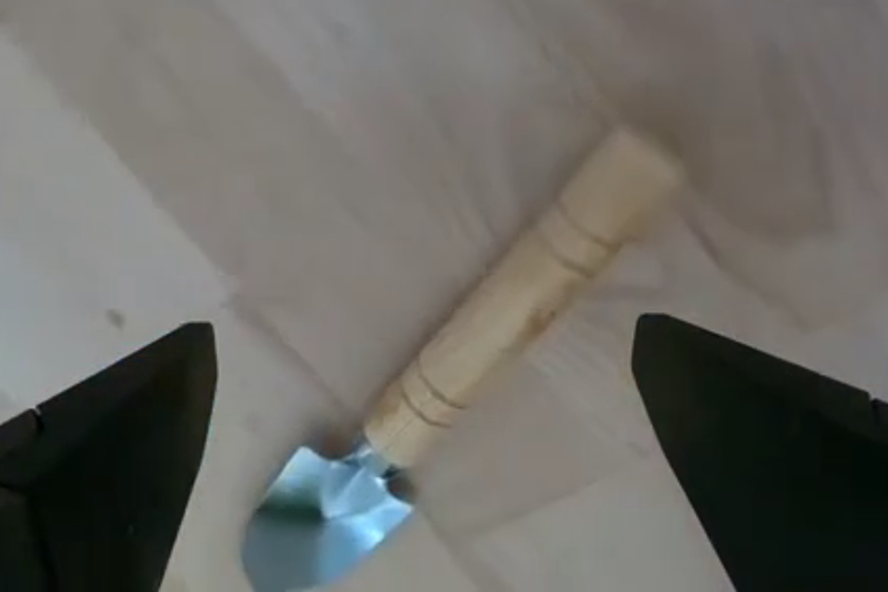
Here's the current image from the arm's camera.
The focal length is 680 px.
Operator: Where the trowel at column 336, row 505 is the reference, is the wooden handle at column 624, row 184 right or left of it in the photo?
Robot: Right.
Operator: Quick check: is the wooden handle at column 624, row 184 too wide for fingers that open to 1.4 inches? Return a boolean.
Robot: False
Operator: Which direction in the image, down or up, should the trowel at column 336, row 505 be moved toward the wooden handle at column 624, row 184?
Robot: Up.
